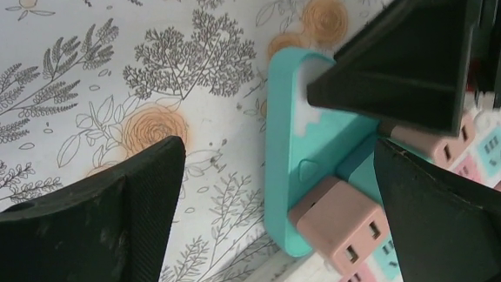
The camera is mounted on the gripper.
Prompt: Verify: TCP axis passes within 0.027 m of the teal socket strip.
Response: Nope

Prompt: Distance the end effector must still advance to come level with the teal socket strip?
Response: The teal socket strip lies ahead of the gripper tips, along the gripper axis, by 0.029 m.

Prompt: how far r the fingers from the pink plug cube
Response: The pink plug cube sits 0.068 m from the gripper's fingertips.

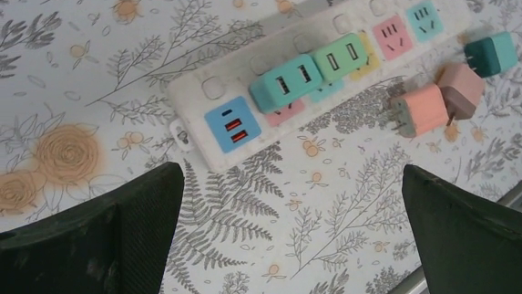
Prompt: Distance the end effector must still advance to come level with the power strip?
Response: The power strip lies ahead of the gripper tips, along the gripper axis, by 0.140 m.

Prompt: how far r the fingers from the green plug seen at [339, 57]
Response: The green plug seen at [339, 57] sits 0.132 m from the gripper's fingertips.

